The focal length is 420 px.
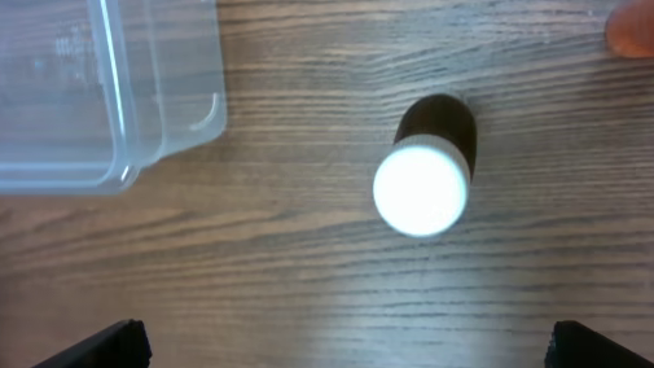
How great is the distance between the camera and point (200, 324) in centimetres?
32.1

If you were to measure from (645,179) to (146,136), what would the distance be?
0.790 ft

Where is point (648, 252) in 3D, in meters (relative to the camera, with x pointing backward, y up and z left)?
(-0.211, -0.035, -0.167)

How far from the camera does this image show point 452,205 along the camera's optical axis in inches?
4.90

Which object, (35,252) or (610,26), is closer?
(610,26)

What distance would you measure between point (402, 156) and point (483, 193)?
0.124 m

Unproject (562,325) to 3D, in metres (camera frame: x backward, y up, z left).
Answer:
(-0.088, -0.031, -0.051)

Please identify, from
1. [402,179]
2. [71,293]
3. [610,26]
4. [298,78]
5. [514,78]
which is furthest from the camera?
[71,293]

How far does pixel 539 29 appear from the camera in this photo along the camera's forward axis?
0.203 m

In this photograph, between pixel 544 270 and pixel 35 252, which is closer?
pixel 544 270

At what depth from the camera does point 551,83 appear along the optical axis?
0.680 ft

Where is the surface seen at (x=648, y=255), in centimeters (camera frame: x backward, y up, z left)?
(-21.1, -3.8, -16.8)

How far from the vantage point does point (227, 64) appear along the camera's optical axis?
262mm

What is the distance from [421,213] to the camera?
0.128m

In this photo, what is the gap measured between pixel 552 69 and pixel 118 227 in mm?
308

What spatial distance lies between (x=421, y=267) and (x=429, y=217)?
5.30 inches

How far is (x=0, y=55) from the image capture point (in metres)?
0.318

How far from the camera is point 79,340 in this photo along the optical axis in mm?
369

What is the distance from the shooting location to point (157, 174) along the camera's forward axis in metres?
0.299

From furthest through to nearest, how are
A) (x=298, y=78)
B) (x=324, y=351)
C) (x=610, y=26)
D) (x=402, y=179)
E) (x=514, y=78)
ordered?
(x=324, y=351)
(x=298, y=78)
(x=514, y=78)
(x=610, y=26)
(x=402, y=179)

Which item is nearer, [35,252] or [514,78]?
[514,78]

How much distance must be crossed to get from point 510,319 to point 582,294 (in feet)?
0.135

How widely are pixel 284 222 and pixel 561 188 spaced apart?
164 millimetres
